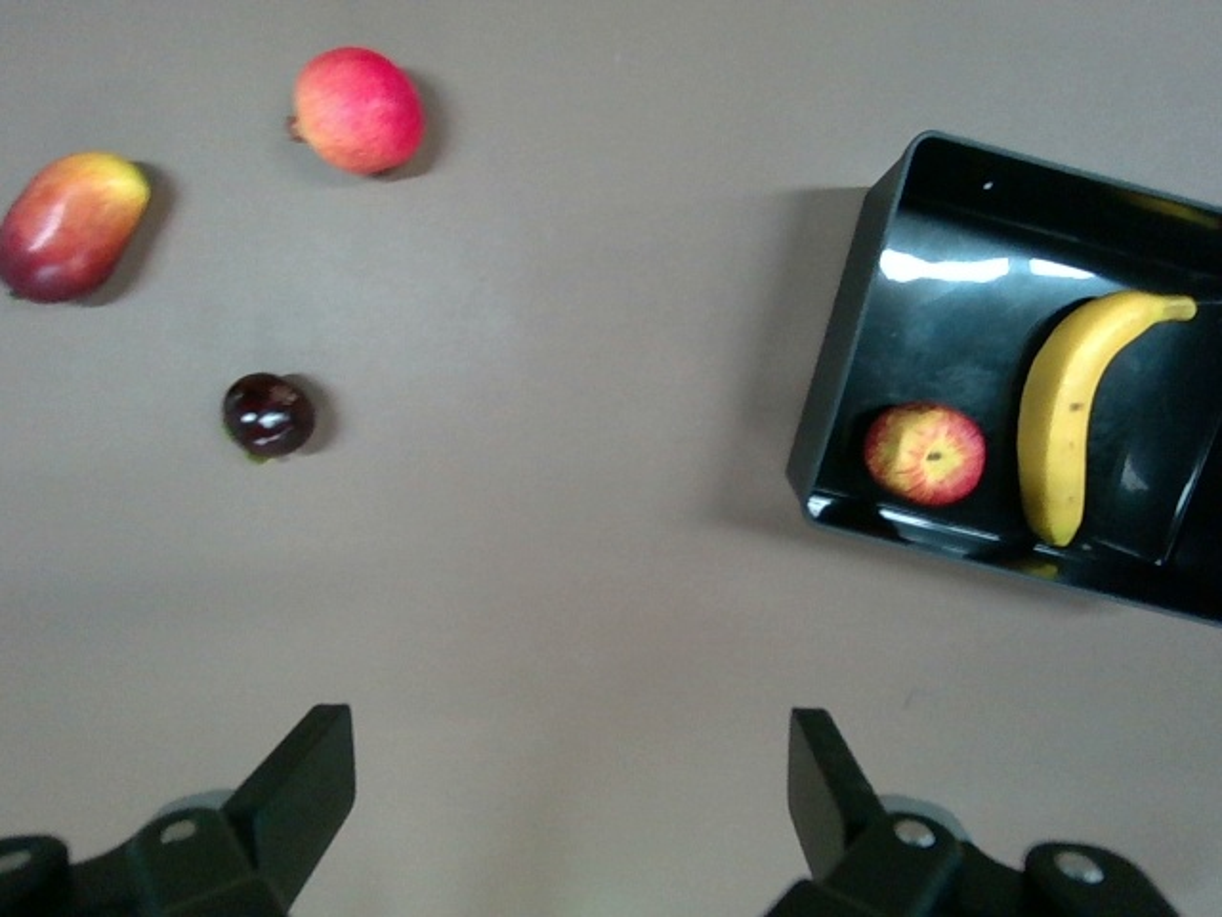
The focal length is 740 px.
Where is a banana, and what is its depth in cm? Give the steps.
Location: (1079, 348)
Edge pixels: (1023, 503), (1139, 290)
Span in pixels = sqrt((1139 - 1023)^2 + (503 - 290)^2) = 243 px
Real span: about 16.3 cm
Depth = focal length * real span / span in pixels = 740 * 16.3 / 243 = 49.6 cm
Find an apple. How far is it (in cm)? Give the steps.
Location: (923, 444)
Edge pixels: (866, 433), (982, 472)
Span in pixels = sqrt((982 - 866)^2 + (472 - 433)^2) = 122 px
Real span: about 7.8 cm
Depth = focal length * real span / span in pixels = 740 * 7.8 / 122 = 47.3 cm
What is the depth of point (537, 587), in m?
0.578
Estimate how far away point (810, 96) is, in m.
0.512
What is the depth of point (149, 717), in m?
0.604
